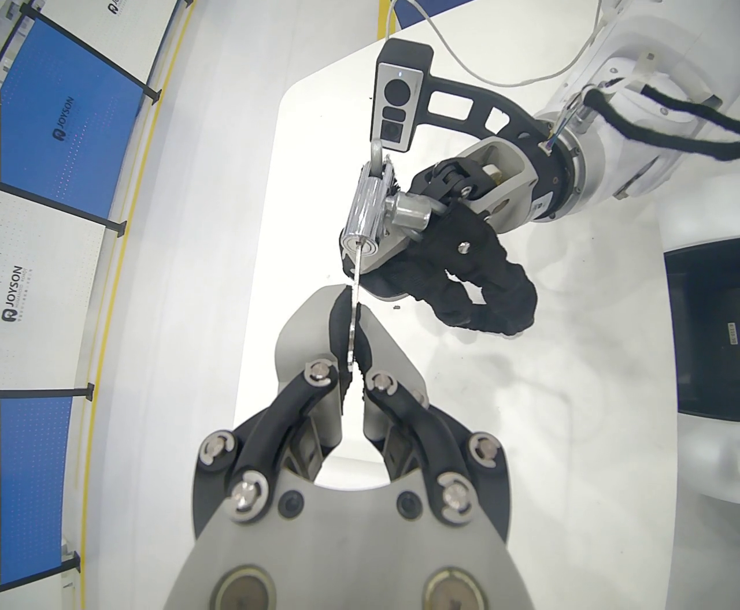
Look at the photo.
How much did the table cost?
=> The photo can't show what the table cost, so I can't tell.
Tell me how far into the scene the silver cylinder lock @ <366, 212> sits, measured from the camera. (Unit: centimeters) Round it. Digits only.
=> 13
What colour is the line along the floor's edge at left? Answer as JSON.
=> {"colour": "yellow"}
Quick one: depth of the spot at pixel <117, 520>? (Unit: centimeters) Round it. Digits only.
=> 174
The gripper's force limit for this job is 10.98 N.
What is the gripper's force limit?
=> The gripper's force limit is 10.98 N.
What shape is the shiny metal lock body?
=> The shiny metal lock body is roughly cylindrical.
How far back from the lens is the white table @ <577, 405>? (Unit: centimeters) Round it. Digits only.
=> 28
